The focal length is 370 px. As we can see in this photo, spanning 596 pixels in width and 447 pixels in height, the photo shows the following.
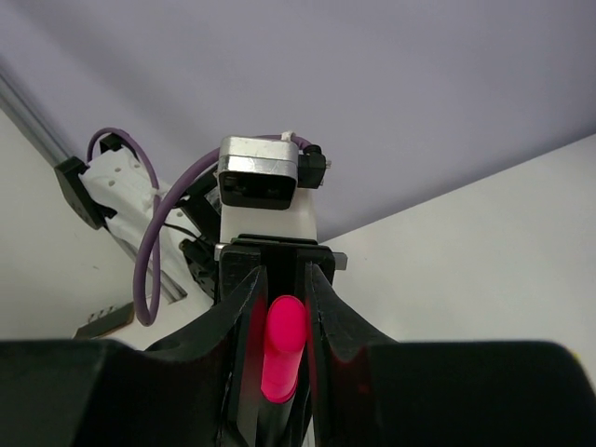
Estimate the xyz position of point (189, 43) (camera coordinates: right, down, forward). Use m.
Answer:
(-0.164, -0.273, 0.544)

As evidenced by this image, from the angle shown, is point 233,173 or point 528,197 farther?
point 528,197

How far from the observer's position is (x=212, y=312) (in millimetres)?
96

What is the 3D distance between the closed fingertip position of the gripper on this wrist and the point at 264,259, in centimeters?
5.7

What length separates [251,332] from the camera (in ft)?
0.299

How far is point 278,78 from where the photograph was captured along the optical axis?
0.610 metres

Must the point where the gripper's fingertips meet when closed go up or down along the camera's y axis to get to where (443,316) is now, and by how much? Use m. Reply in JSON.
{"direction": "down", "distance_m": 0.102}

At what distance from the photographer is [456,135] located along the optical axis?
2.215 ft

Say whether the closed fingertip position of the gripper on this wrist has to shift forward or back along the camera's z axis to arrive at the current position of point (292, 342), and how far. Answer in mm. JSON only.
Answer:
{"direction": "back", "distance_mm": 33}

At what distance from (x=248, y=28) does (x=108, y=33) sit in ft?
0.660

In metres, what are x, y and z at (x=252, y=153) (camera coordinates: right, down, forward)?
(-0.024, -0.037, 0.184)

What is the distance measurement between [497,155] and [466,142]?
7.3 cm

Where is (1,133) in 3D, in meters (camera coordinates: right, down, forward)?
(-0.499, -0.155, 0.609)

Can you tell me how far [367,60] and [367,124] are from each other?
0.349 feet

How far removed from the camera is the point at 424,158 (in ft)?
2.292

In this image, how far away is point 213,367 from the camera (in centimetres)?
5.1

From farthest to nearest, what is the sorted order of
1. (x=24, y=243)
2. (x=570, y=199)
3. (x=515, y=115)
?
(x=24, y=243), (x=515, y=115), (x=570, y=199)

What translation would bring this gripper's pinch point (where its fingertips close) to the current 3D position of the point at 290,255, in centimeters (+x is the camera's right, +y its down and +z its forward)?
(0.0, -0.3, 5.7)

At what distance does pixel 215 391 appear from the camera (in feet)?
0.171

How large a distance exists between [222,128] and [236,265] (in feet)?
1.594

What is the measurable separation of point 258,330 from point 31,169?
28.94 inches

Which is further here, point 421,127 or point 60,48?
point 421,127

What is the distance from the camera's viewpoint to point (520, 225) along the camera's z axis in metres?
0.565

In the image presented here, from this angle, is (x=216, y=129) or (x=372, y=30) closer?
(x=372, y=30)

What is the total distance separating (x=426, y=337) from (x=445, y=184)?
0.360 metres

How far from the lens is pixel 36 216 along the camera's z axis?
71.3cm

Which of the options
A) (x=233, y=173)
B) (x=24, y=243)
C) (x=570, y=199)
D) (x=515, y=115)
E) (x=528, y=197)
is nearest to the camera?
(x=233, y=173)
